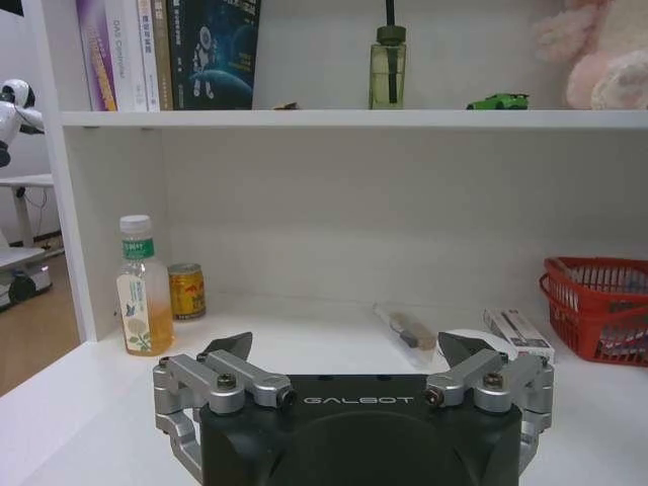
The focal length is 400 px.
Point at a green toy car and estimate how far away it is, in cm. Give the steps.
Position in the image: (498, 101)
Endpoints: (473, 101), (528, 101)
Apparent size = 528 - 473 = 55 px
Actual size ≈ 6.9 cm
Depth = focal length · actual size / apparent size = 400 · 6.9 / 55 = 50.2 cm
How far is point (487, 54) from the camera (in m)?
0.645
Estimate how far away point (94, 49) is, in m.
0.562
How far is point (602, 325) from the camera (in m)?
0.553
